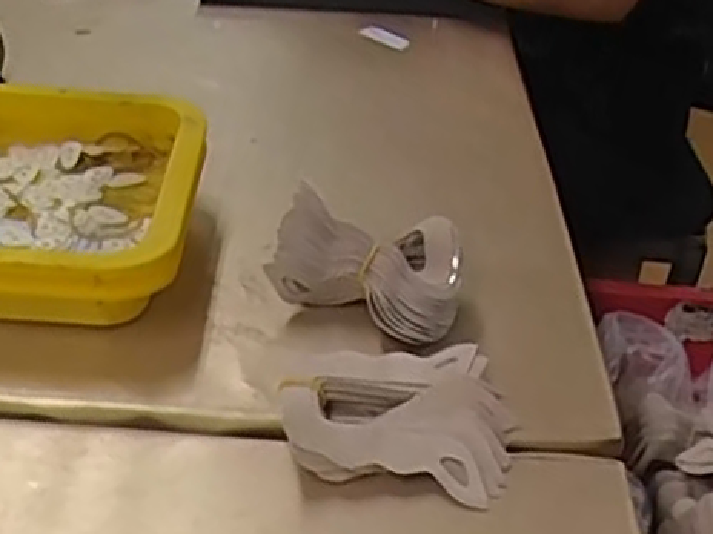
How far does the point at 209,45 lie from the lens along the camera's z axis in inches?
35.78

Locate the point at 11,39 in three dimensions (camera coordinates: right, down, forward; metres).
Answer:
(-0.307, -0.203, 0.890)

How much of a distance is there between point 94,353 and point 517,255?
289 millimetres

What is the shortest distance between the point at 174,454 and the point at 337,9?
62.2cm

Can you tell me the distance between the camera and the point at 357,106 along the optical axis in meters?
0.823

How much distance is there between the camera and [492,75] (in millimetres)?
893

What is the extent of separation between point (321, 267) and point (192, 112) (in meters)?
0.163

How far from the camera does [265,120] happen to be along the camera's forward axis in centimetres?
80.0

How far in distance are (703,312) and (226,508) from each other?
609 millimetres

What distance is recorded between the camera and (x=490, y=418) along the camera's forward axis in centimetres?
53.4

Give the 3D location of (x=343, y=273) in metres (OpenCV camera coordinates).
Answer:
(-0.008, 0.004, 0.597)

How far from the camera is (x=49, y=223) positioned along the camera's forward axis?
0.626 meters

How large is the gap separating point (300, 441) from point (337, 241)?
5.65 inches

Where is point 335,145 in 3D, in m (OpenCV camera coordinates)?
(-0.016, -0.095, 0.776)

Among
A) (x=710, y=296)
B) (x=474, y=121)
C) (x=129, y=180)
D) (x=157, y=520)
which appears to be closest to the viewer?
(x=157, y=520)

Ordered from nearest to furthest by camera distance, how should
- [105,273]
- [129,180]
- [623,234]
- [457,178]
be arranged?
[105,273] < [129,180] < [457,178] < [623,234]

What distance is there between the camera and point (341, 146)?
77.4 cm

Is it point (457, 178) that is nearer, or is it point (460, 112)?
point (457, 178)

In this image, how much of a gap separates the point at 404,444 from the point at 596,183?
0.668m

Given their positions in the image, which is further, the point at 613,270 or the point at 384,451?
the point at 613,270

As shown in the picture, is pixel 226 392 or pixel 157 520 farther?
pixel 226 392

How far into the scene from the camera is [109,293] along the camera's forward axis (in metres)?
0.562

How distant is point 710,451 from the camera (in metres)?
0.824
